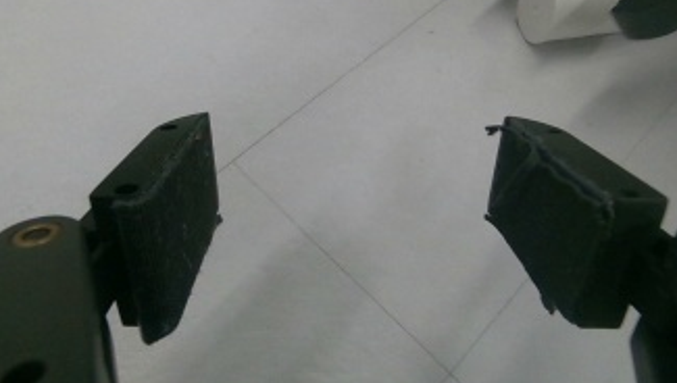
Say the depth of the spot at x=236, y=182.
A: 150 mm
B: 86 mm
A
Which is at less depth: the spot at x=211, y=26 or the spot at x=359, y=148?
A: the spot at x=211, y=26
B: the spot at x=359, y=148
B
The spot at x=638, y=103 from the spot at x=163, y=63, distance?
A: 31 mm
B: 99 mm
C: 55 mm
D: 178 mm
D
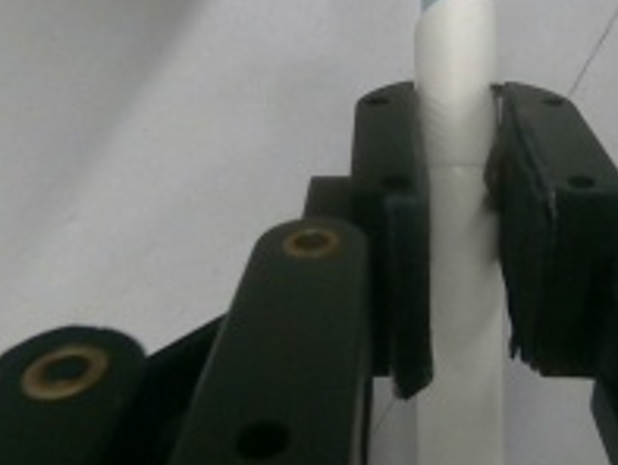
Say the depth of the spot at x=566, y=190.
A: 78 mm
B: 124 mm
A
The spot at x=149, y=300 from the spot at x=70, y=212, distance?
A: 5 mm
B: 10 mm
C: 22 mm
C
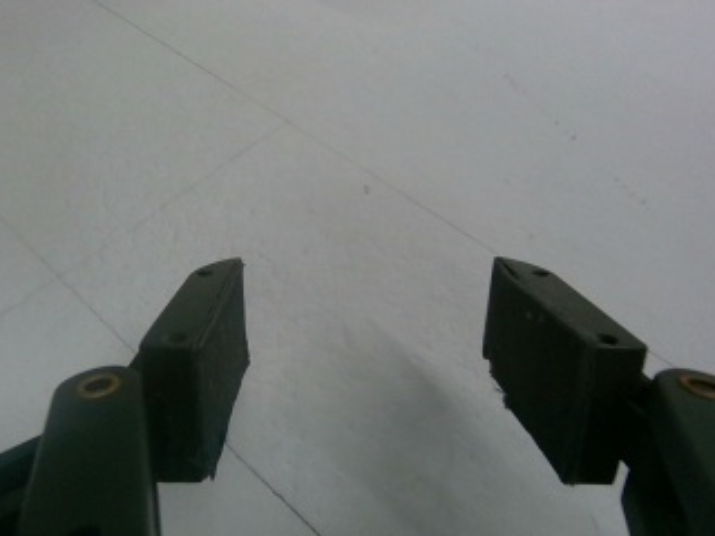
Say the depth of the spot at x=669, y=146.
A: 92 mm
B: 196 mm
B
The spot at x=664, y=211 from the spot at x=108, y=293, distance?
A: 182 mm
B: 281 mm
A
